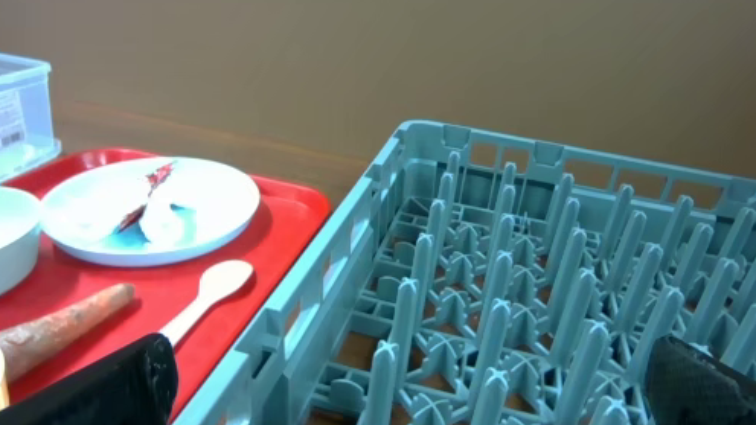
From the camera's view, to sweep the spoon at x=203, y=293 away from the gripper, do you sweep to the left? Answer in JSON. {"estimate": "yes"}
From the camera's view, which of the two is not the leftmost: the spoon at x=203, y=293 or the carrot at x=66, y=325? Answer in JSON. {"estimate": "the spoon"}
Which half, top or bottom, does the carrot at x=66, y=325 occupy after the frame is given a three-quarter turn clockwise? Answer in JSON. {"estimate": "bottom"}
